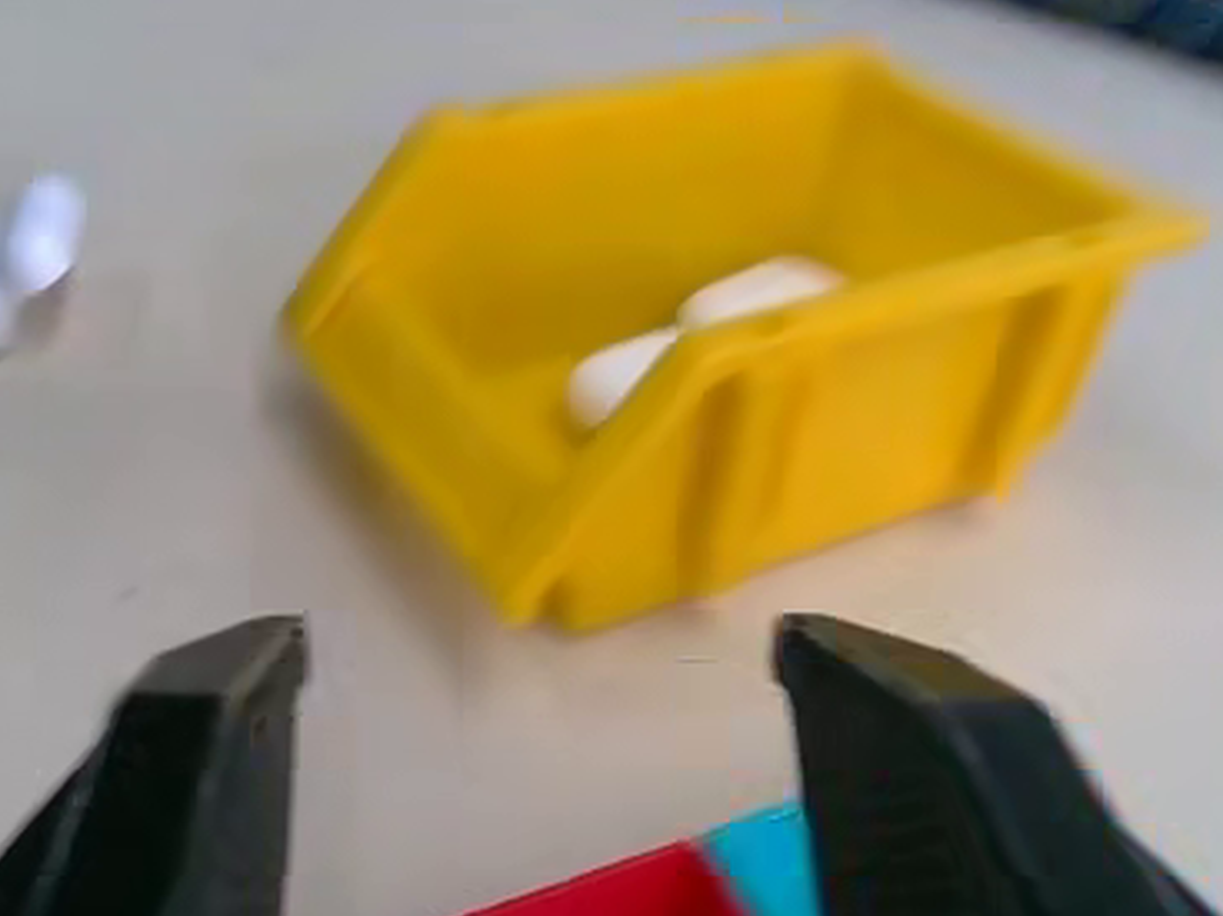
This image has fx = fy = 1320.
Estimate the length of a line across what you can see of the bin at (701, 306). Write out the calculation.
Real size ≈ 19.1 cm
Edges: (356, 426), (1093, 172)
Apparent size = √((1093 - 356)² + (426 - 172)²) = 780 px
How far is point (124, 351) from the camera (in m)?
0.386
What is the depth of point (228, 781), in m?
0.074
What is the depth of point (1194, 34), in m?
0.603
